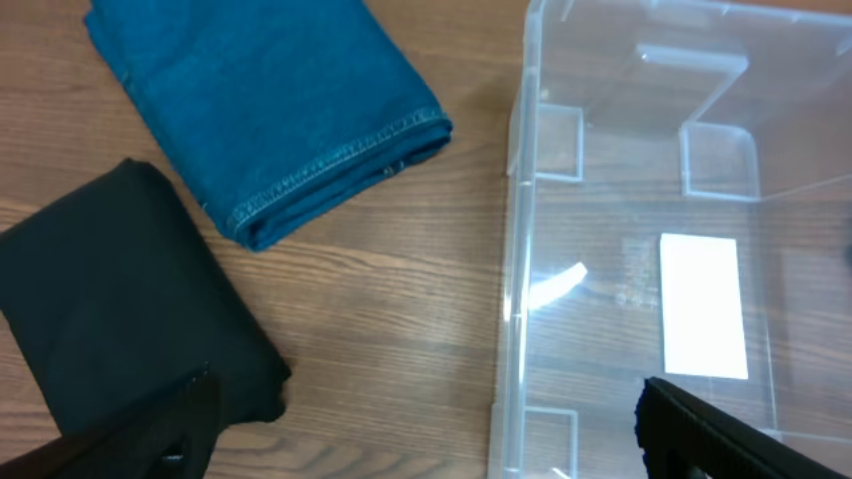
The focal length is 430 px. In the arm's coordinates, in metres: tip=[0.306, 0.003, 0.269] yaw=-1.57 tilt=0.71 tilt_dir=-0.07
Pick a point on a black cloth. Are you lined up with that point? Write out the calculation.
Black cloth: at (128, 314)
Where the gripper would land if lowered straight down: (406, 363)
Offset right in the picture ≈ -0.207 m
Offset up in the picture ≈ 0.033 m
Picture right, in the arm's axes = (cos(yaw), sin(yaw)) = (cos(-1.57), sin(-1.57)) = (0.001, -1.000)
Picture up, in the arm's axes = (-sin(yaw), cos(yaw)) = (1.000, 0.001)
Move = offset right × picture right + offset up × picture up = -0.207 × (0.001, -1.000) + 0.033 × (1.000, 0.001) = (0.033, 0.207) m
Target = tip + move = (0.306, 0.003) + (0.033, 0.207) = (0.339, 0.210) m
Length of the move = √(0.033² + 0.207²) = 0.210 m
Lined up (within 0.02 m)? 0.210 ≥ 0.02, so no
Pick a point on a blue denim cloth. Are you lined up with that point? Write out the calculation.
Blue denim cloth: at (288, 107)
Where the gripper would land if lowered straight down: (406, 363)
Offset right in the picture ≈ -0.101 m
Offset up in the picture ≈ 0.201 m
Picture right, in the arm's axes = (cos(yaw), sin(yaw)) = (cos(-1.57), sin(-1.57)) = (0.001, -1.000)
Picture up, in the arm's axes = (-sin(yaw), cos(yaw)) = (1.000, 0.001)
Move = offset right × picture right + offset up × picture up = -0.101 × (0.001, -1.000) + 0.201 × (1.000, 0.001) = (0.201, 0.101) m
Target = tip + move = (0.306, 0.003) + (0.201, 0.101) = (0.507, 0.104) m
Length of the move = √(0.201² + 0.101²) = 0.225 m
Lined up (within 0.02 m)? 0.225 ≥ 0.02, so no
